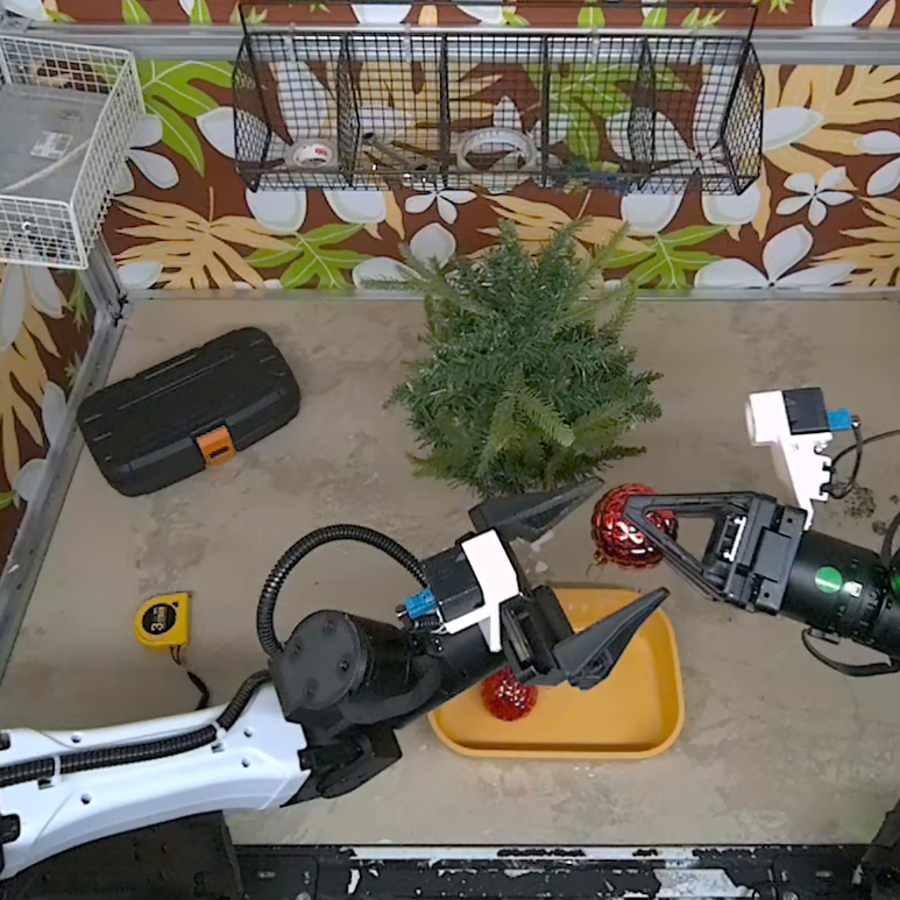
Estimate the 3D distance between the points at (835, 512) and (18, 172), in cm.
97.0
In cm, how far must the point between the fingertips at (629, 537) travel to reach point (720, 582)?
6.6
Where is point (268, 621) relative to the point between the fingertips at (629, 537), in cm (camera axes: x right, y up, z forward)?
-22.1, -4.5, -3.0
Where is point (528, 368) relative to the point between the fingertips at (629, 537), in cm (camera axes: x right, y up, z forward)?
-4.9, 11.0, 24.4
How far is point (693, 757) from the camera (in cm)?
83.8
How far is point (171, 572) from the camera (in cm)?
96.4
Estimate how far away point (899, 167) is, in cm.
110.2
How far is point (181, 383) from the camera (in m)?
1.043
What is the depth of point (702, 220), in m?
1.172
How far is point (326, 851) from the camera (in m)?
0.787
